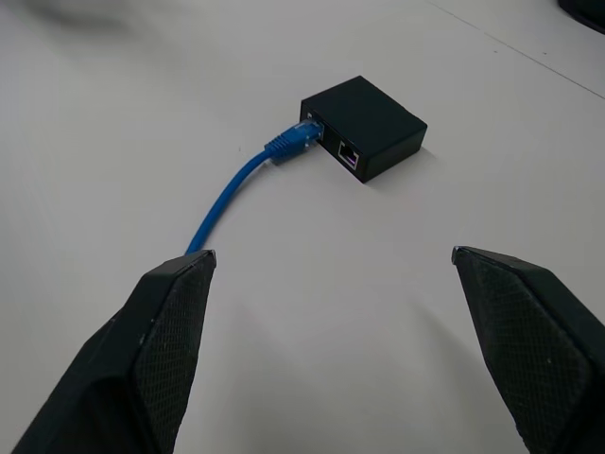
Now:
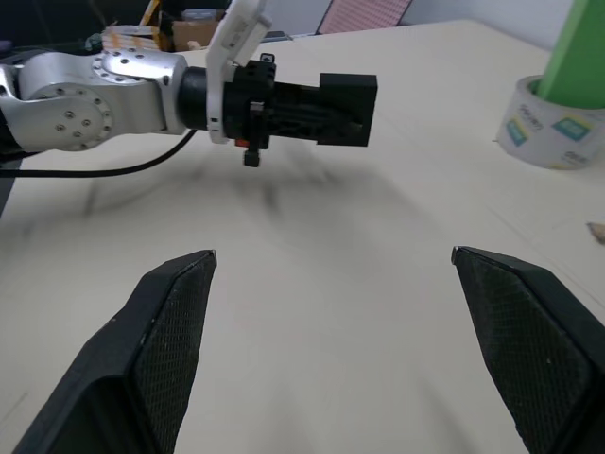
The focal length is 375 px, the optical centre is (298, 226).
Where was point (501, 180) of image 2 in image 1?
out of view
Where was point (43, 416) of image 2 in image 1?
on the gripper
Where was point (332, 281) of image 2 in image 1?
[254, 31]
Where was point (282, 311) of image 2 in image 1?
[213, 56]
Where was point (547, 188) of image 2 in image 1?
out of view
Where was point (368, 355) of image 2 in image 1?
[299, 72]
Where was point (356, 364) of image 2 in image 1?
[290, 79]
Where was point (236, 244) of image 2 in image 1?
[152, 16]
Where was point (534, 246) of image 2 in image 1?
out of view
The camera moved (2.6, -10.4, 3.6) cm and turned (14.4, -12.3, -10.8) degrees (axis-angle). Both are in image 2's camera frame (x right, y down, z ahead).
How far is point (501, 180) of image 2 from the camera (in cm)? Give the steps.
Same point in image 1: out of view, so can't triangulate
Depth by eye ≈ 34.7 cm
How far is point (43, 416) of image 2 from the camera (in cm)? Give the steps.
Same point in image 1: it moves with the camera, so can't triangulate
Depth by eye ≈ 5.2 cm
